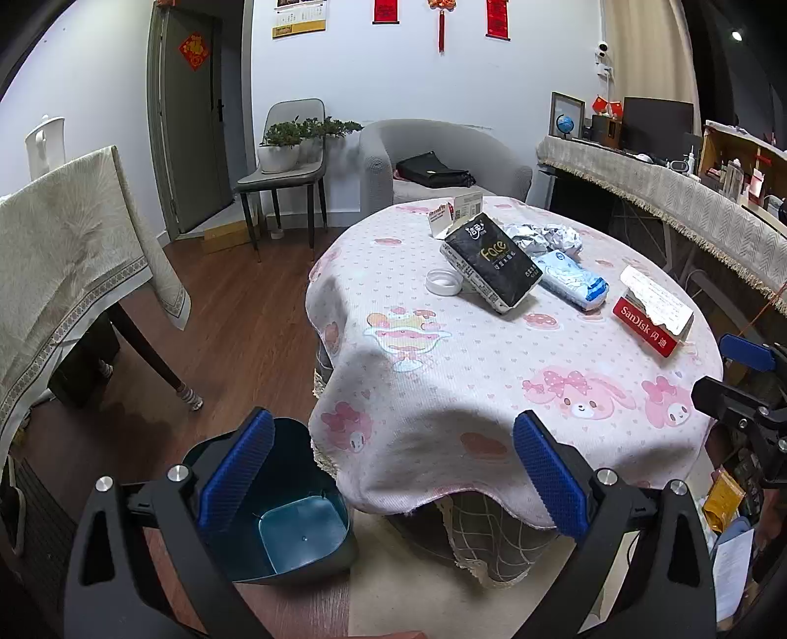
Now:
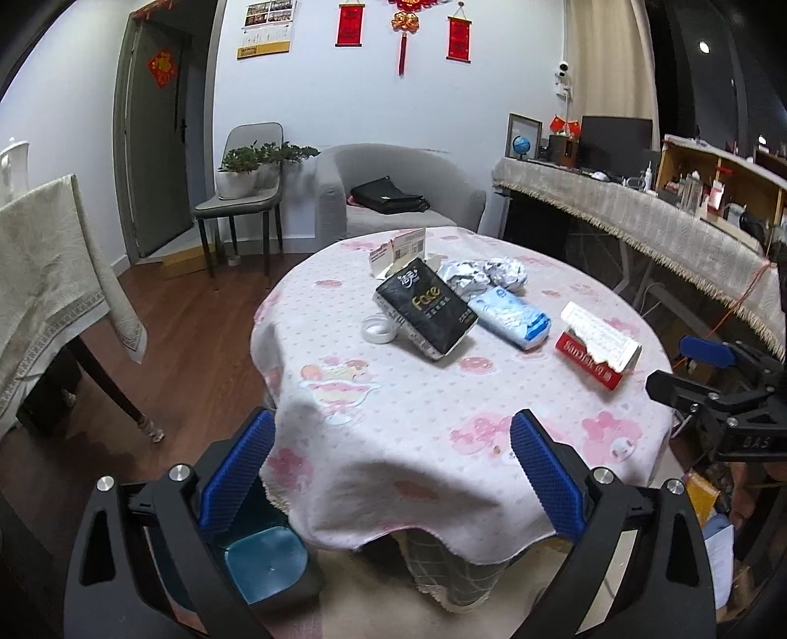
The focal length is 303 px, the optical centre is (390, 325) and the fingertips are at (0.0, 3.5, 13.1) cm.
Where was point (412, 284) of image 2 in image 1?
[480, 236]
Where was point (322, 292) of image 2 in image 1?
[382, 249]
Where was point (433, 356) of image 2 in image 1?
[500, 309]
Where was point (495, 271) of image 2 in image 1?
[552, 236]
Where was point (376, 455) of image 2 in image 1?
[447, 402]
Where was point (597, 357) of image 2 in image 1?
[655, 319]
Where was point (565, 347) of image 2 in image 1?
[623, 312]
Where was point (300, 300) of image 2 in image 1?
[360, 255]
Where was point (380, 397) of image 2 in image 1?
[450, 345]
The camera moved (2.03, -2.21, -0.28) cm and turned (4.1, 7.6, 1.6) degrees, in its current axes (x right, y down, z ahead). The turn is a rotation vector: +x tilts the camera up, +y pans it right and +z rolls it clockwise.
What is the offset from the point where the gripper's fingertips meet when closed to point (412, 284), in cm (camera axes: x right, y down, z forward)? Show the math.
Same point in image 1: (480, 236)
Lens distortion: too large to triangulate
Estimated depth ≈ 23.6 cm
Right of the camera = (x − centre x) × depth / focal length = (412 − 390) × 23.6 / 303 = 1.7 cm
Down from the camera = (y − centre y) × depth / focal length = (284 − 325) × 23.6 / 303 = -3.2 cm
Offset = (right, down, depth) − fingertips = (1.7, -3.2, 23.6) − (0.0, 3.5, 13.1) = (1.7, -6.7, 10.5) cm
Between the fingers? no
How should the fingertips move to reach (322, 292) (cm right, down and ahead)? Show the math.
Same point in image 1: (382, 249)
Lens distortion: too large to triangulate
Estimated depth ≈ 31.6 cm
Right of the camera ≈ -7.3 cm
Down from the camera ≈ -3.5 cm
Offset = (right, down, depth) − fingertips = (-7.3, -3.5, 31.6) − (0.0, 3.5, 13.1) = (-7.3, -7.0, 18.5) cm
Between the fingers? no
